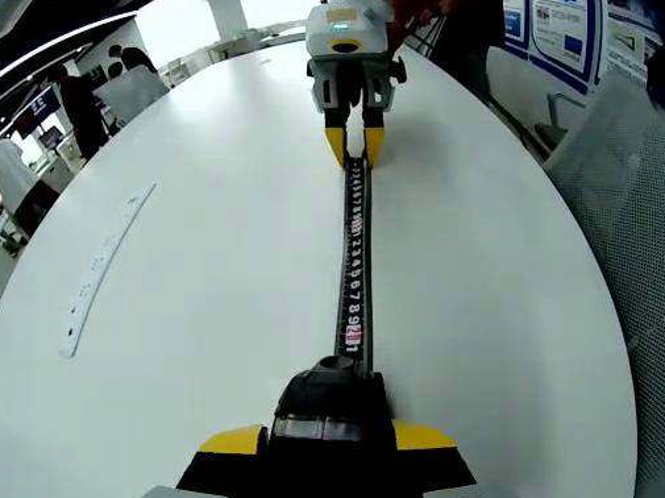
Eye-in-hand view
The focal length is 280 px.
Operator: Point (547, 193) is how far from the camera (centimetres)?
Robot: approx. 25.8cm
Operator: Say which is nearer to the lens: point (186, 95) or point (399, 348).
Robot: point (399, 348)
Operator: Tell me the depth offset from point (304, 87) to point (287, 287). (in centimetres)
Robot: approx. -33.7cm
